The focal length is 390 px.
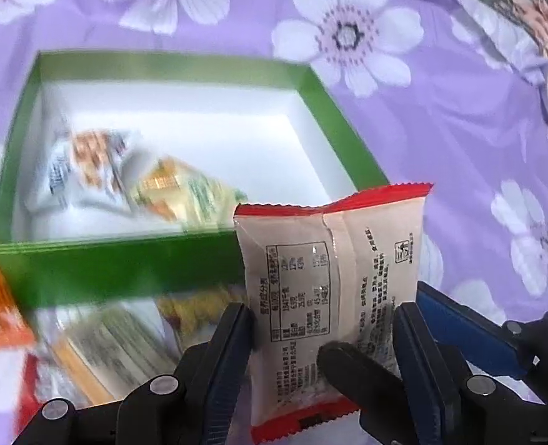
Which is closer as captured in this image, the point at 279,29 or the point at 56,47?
the point at 56,47

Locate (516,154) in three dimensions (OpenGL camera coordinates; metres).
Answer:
(0.445, 0.125, -0.603)

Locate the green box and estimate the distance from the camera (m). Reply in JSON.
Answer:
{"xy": [121, 269], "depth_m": 0.210}

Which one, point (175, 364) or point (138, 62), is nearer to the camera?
point (175, 364)

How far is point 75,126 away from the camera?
0.320m

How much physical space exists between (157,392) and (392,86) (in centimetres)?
57.7

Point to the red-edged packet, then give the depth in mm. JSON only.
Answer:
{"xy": [328, 273], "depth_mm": 123}

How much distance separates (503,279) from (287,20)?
18.46 inches

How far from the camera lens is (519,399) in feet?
0.215

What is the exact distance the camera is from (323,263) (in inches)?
4.88

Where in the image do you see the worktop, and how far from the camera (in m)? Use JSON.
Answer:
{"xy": [453, 134], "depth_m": 0.530}

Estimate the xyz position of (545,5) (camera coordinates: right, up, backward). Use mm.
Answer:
(586, 487, -594)

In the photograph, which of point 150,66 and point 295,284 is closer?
point 295,284

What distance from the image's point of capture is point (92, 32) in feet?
1.411

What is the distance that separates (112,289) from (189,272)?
51 mm

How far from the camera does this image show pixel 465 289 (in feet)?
1.103

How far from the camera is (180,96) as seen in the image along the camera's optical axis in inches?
14.07

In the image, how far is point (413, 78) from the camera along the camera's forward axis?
57.0 centimetres

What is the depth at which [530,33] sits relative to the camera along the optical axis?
591 mm

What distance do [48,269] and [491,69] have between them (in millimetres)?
681
